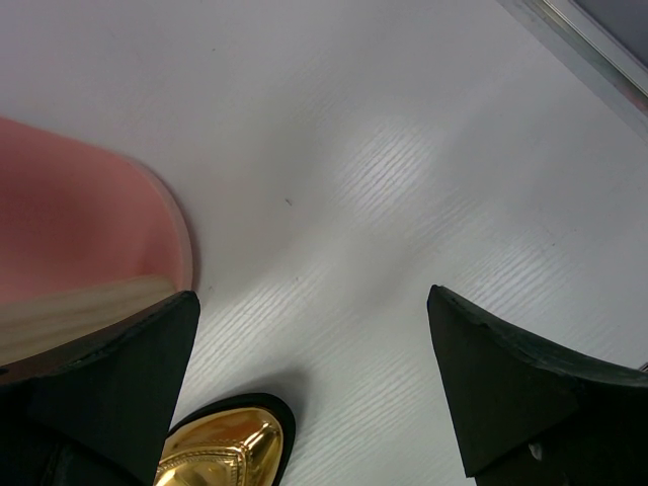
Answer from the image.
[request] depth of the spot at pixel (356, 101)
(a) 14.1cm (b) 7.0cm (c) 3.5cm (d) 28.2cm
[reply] d
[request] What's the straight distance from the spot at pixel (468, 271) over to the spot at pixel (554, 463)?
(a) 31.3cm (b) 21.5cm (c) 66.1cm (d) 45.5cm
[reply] b
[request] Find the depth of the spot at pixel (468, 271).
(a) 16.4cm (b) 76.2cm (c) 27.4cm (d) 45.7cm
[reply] c
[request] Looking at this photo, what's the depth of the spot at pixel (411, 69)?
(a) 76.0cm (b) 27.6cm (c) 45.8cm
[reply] b
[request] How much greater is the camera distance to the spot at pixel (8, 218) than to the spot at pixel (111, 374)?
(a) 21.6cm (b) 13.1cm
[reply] a
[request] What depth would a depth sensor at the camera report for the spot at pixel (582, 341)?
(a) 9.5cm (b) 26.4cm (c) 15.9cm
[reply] b
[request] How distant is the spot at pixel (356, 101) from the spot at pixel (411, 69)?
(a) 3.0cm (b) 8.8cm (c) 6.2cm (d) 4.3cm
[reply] d
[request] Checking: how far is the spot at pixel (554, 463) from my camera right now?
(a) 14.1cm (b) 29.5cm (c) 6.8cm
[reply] c
